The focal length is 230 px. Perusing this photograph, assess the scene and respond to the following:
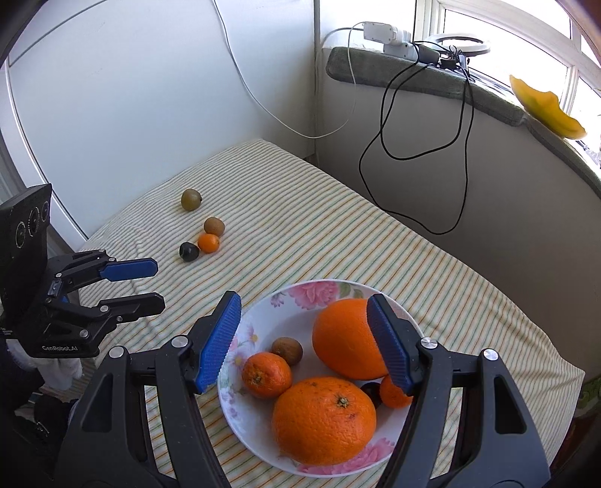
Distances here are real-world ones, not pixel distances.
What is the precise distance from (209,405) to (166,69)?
465mm

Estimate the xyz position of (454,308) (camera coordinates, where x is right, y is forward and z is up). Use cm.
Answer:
(17.2, 21.3, -8.1)

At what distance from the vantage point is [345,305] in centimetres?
16.7

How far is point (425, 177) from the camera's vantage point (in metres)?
0.407

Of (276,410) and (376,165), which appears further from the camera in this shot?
(376,165)

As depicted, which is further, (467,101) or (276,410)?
(467,101)

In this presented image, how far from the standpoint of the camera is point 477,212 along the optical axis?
354mm

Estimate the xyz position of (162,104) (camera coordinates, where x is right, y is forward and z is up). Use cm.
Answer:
(-24.1, 29.5, 22.8)

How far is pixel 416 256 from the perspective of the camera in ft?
0.855

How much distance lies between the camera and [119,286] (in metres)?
0.235

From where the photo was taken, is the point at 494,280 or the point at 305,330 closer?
the point at 305,330

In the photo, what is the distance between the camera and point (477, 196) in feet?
1.114

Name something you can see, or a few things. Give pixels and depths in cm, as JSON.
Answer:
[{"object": "plate", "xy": [263, 323], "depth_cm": 19.1}]

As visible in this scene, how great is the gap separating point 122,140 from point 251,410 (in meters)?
0.424

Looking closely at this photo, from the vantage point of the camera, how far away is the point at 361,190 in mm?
558

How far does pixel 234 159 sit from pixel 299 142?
0.759 feet

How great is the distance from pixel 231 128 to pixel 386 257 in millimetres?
386

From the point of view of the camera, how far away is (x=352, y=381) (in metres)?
0.162
